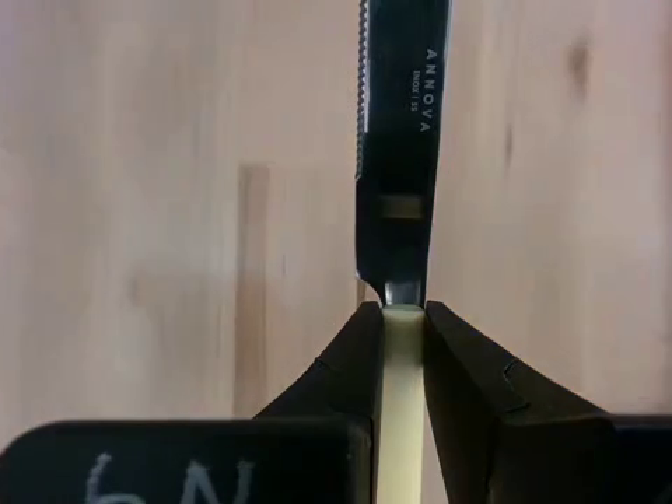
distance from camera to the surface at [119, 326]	167 mm
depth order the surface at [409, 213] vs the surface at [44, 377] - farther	the surface at [44, 377]
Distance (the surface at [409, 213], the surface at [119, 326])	122 mm
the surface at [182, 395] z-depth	167 mm
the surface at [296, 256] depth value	168 mm
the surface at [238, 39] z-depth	169 mm
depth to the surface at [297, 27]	170 mm
